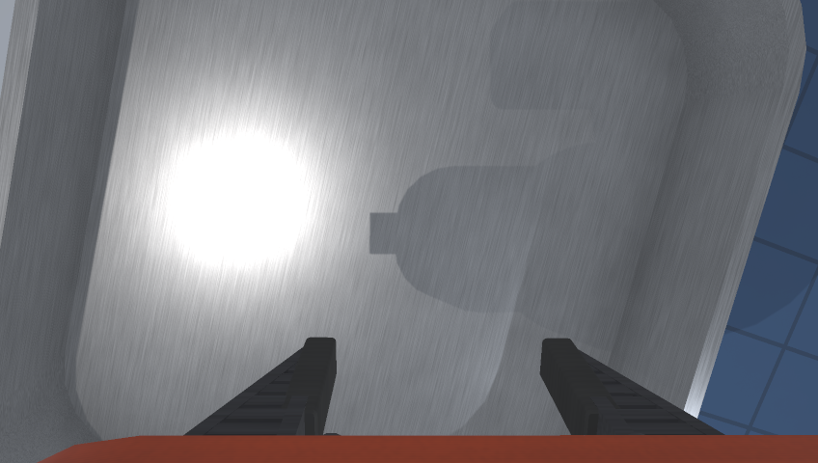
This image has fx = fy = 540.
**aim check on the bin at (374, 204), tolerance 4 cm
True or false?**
true

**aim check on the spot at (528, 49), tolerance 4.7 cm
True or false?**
false

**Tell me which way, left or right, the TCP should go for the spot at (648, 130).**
right

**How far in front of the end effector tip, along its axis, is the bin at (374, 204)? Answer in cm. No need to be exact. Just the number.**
17

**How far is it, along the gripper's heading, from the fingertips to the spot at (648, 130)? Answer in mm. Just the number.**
183

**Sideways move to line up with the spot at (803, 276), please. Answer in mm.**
232 to the right

